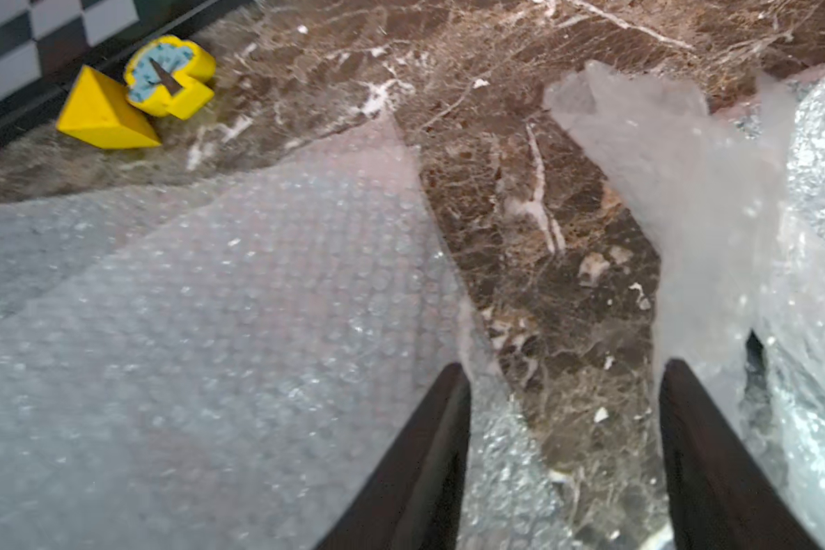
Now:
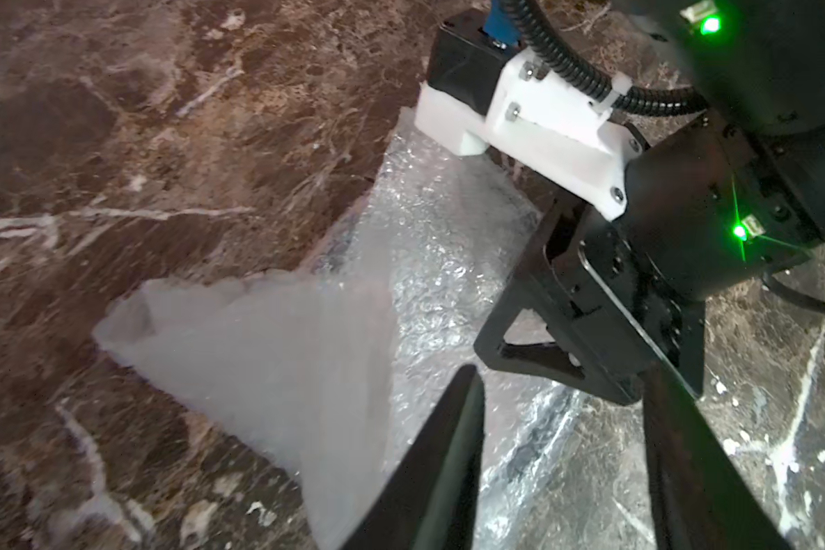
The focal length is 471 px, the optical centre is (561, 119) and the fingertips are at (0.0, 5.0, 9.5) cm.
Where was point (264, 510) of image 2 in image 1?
[642, 295]
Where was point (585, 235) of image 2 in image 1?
out of view
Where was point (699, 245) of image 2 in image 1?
out of view
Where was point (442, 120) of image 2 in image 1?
out of view
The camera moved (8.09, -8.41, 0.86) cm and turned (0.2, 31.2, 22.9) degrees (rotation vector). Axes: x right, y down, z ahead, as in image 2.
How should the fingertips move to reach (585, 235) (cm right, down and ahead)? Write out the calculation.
Match in image 1: out of view, so can't triangulate
Depth by eye ≈ 15.4 cm
Right of the camera ≈ 0.8 cm
Down from the camera ≈ 3.6 cm
From the fingertips = (right, down, depth) - fingertips = (0.8, 3.6, 15.4) - (0.0, 5.0, 9.5) = (0.8, -1.4, 5.9) cm
If I closed now, would that point be between the fingertips? no
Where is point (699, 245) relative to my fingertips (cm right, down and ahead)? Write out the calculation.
Match in image 1: out of view, so can't triangulate
Depth by eye ≈ 15.4 cm
Right of the camera ≈ 4.5 cm
Down from the camera ≈ 3.9 cm
From the fingertips = (right, down, depth) - fingertips = (4.5, 3.9, 15.4) - (0.0, 5.0, 9.5) = (4.5, -1.1, 5.9) cm
If I closed now, would that point be between the fingertips? no
